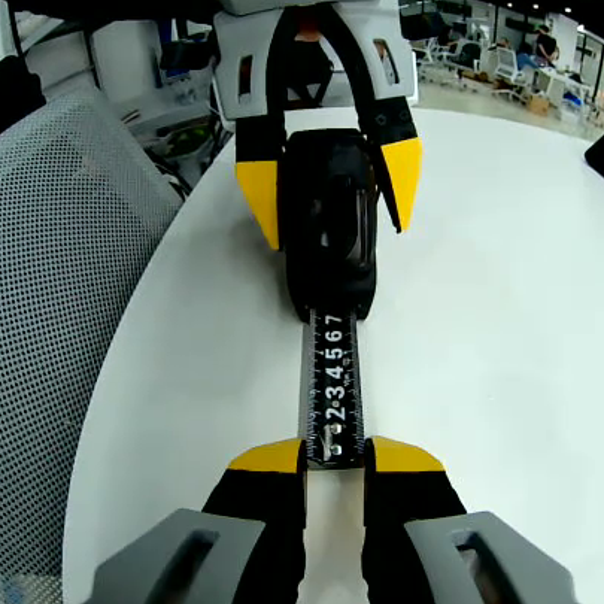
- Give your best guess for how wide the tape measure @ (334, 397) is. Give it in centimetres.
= 2.3
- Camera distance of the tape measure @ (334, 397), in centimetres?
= 13.0
